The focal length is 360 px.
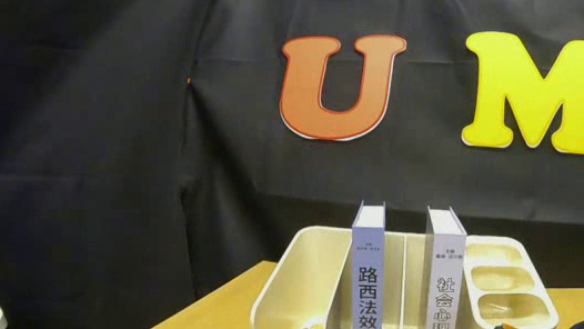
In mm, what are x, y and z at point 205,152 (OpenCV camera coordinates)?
(-231, -36, 919)

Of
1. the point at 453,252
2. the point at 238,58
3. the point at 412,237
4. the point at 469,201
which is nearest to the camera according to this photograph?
the point at 453,252

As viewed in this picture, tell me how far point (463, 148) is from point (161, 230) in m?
0.769

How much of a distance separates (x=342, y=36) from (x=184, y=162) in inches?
21.26

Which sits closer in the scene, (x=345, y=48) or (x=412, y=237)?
(x=412, y=237)

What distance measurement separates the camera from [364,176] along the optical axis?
2.478 ft

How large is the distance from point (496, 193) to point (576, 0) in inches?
23.37

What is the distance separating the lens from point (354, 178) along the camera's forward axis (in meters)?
0.763

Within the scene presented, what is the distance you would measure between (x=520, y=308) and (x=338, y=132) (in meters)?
0.561

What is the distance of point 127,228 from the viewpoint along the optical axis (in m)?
0.793

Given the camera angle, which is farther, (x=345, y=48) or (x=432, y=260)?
(x=345, y=48)

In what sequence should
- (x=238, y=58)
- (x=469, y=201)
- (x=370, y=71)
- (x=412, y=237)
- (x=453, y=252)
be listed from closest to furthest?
(x=453, y=252) < (x=412, y=237) < (x=469, y=201) < (x=370, y=71) < (x=238, y=58)

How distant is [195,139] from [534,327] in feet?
2.845

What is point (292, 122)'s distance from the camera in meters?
0.824

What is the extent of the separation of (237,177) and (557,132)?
761mm

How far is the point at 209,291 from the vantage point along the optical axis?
3.028ft

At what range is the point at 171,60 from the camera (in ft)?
2.859

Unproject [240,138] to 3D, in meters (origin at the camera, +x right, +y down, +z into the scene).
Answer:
(-0.131, -0.073, 0.869)

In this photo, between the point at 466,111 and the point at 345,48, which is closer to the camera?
the point at 466,111

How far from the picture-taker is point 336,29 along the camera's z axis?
2.678 feet

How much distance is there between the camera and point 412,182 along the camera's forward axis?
712 mm

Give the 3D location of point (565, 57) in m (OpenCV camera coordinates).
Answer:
(0.573, -0.291, 0.568)

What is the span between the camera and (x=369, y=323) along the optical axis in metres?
0.332
